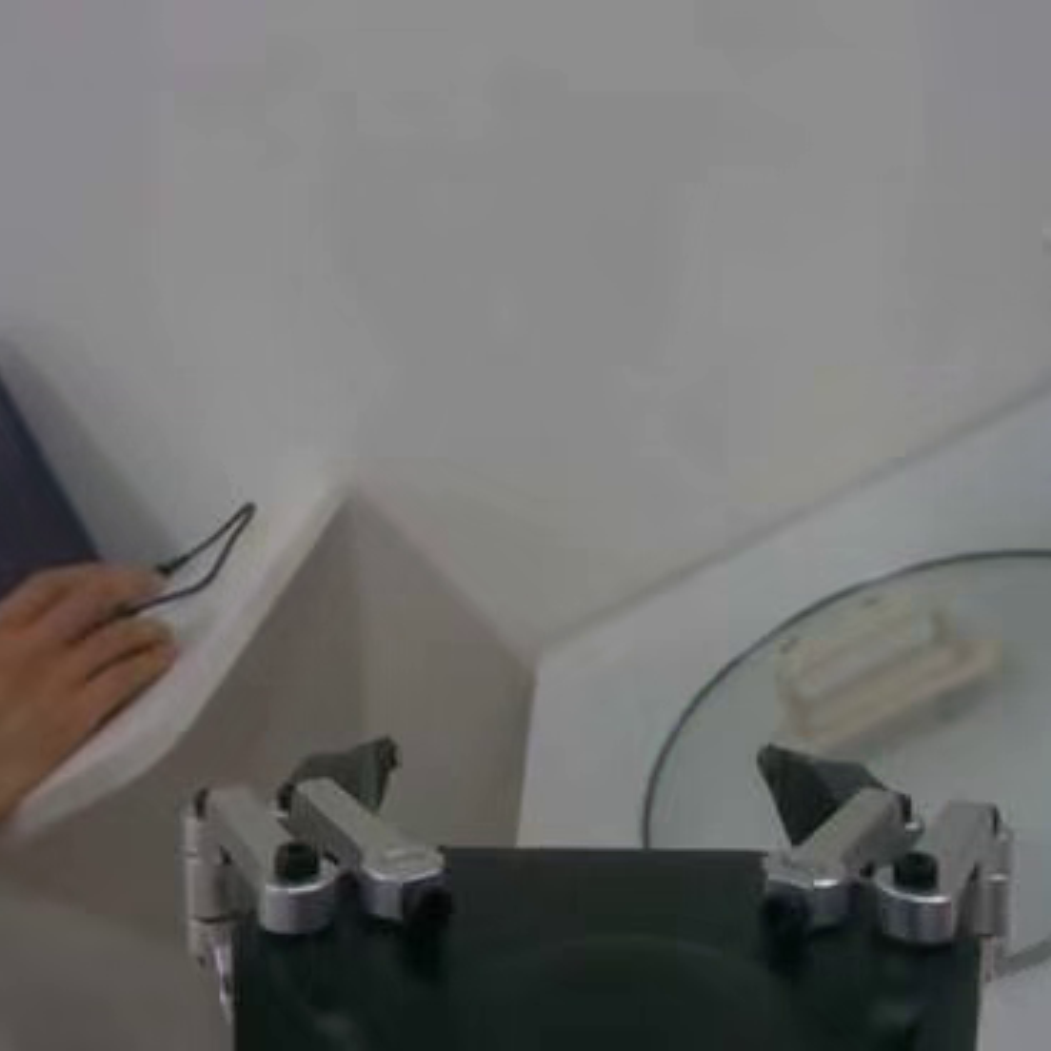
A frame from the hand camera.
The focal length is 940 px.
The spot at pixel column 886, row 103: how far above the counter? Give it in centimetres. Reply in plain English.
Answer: It's 23.0 cm up.
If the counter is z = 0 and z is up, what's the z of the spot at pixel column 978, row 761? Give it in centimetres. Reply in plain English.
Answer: Its height is 0.0 cm.
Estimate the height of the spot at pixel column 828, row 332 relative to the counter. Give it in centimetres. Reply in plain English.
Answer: It's 11.3 cm up.
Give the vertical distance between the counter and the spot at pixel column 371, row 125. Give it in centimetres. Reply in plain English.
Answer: Its height is 38.8 cm.
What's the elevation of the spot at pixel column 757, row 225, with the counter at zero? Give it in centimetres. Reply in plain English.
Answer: It's 20.3 cm up.
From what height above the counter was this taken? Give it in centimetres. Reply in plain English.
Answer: It's 31.9 cm up.
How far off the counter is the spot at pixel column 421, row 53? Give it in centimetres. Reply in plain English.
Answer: It's 40.7 cm up.
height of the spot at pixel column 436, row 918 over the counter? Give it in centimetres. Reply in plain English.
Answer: Its height is 24.2 cm.
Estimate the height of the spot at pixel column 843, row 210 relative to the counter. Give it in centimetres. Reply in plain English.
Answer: Its height is 18.3 cm.
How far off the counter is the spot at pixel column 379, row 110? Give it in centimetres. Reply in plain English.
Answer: Its height is 39.3 cm.
